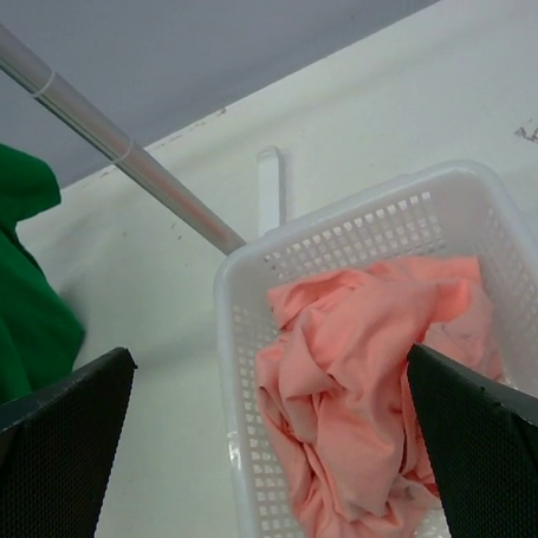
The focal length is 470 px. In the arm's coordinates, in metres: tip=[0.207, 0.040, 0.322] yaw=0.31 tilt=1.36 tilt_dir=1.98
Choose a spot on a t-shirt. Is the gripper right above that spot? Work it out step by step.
T-shirt: at (360, 390)
Going straight down, the gripper lands at: (408, 439)
Gap right in the picture ≈ -0.025 m
Gap up in the picture ≈ 0.031 m
Picture right, in the arm's axes = (cos(yaw), sin(yaw)) = (cos(0.31), sin(0.31)) = (0.952, 0.305)
Picture up, in the arm's axes = (-sin(yaw), cos(yaw)) = (-0.305, 0.952)
Move = gap right × picture right + gap up × picture up = -0.025 × (0.952, 0.305) + 0.031 × (-0.305, 0.952) = (-0.033, 0.022) m
Target = tip + move = (0.207, 0.040) + (-0.033, 0.022) = (0.174, 0.062) m
Length of the move = √((-0.033)² + 0.022²) = 0.040 m
Lined up (within 0.02 m)? 0.040 ≥ 0.02, so no
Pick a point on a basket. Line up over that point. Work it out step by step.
Basket: at (228, 355)
Going straight down, the gripper lands at: (408, 439)
Gap right in the picture ≈ -0.144 m
Gap up in the picture ≈ 0.081 m
Picture right, in the arm's axes = (cos(yaw), sin(yaw)) = (cos(0.31), sin(0.31)) = (0.952, 0.305)
Picture up, in the arm's axes = (-sin(yaw), cos(yaw)) = (-0.305, 0.952)
Move = gap right × picture right + gap up × picture up = -0.144 × (0.952, 0.305) + 0.081 × (-0.305, 0.952) = (-0.162, 0.033) m
Target = tip + move = (0.207, 0.040) + (-0.162, 0.033) = (0.045, 0.073) m
Length of the move = √((-0.162)² + 0.033²) = 0.165 m
Lined up before moving (within 0.02 m)? 0.165 ≥ 0.02, so no
